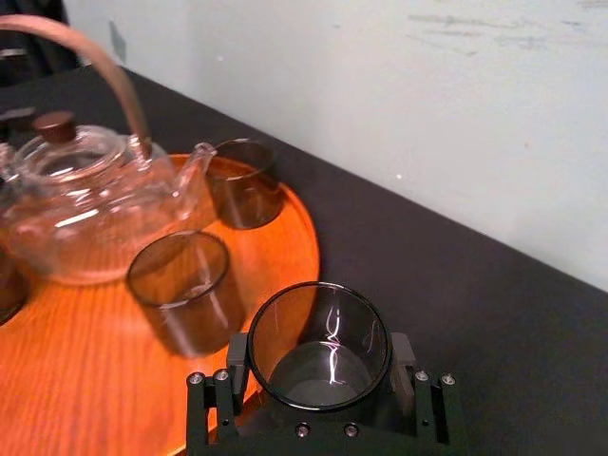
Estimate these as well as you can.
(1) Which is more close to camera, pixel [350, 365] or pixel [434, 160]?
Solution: pixel [350, 365]
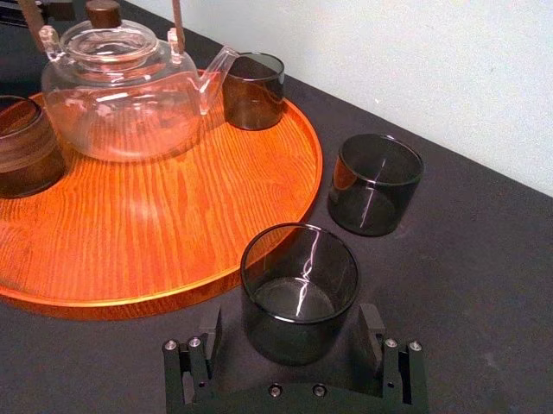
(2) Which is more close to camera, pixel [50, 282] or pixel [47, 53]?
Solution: pixel [50, 282]
